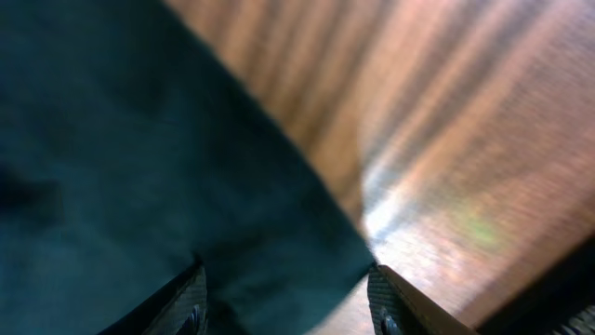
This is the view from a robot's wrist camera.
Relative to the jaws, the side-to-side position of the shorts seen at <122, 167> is 4 centimetres to the left.
